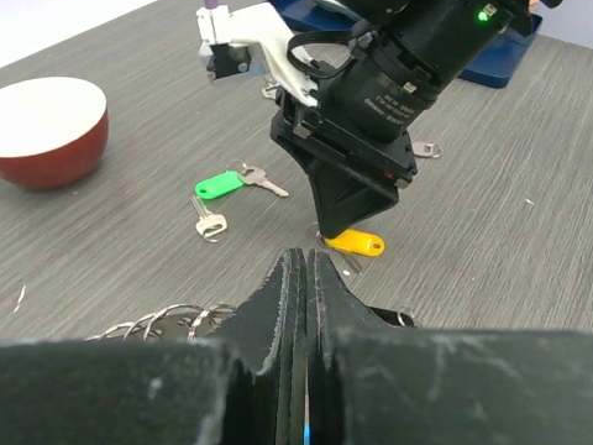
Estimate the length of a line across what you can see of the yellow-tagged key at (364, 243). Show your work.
Physical span ≈ 3.9 cm
Edges: (335, 238), (383, 247)
Span in the image = √((383 - 335)² + (247 - 238)²) = 49 px
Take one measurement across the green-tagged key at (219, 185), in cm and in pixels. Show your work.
Physical span ≈ 4.1 cm
Edges: (197, 194), (239, 177)
Span in the image = √((239 - 197)² + (194 - 177)²) = 45 px
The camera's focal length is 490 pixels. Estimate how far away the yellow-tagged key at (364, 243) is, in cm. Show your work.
Distance from the camera = focal length · physical span / span in the image = 490 · 3.9 / 49 = 39.0 cm
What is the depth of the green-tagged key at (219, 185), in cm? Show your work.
Distance from the camera = focal length · physical span / span in the image = 490 · 4.1 / 45 = 44.6 cm
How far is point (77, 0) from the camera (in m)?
0.666
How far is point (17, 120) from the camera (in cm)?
43.6
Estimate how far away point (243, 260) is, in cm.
38.0
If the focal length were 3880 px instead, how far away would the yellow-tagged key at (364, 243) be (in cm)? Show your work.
Distance from the camera = focal length · physical span / span in the image = 3880 · 3.9 / 49 = 308.8 cm
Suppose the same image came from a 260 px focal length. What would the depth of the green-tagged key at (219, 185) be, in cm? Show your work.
Distance from the camera = focal length · physical span / span in the image = 260 · 4.1 / 45 = 23.7 cm
